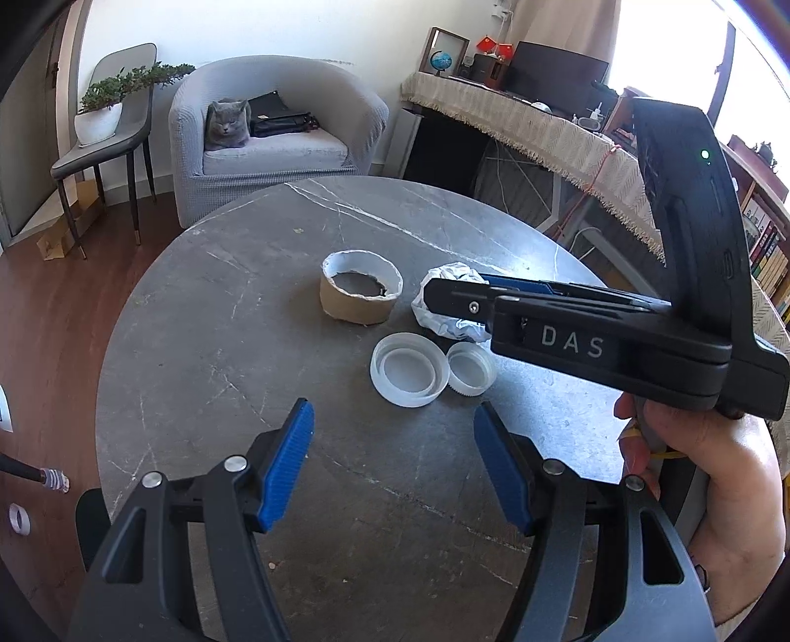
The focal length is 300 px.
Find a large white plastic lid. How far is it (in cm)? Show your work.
Pixel: (410, 371)
Opposite edges: (371, 360), (447, 381)
Apparent size = √((447 - 371)² + (381 - 360)²) = 79 px
Real size ≈ 4.1 cm
Depth = focal length × real size / apparent size = 300 × 4.1 / 79 = 15.6 cm
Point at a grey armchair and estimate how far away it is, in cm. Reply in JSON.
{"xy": [352, 116], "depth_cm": 83.9}
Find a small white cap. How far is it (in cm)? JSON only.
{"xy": [473, 366], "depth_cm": 17.5}
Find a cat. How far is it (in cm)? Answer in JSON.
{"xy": [228, 116], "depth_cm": 60.5}
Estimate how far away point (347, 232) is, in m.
0.235
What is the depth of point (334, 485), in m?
0.113
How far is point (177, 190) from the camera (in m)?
0.700
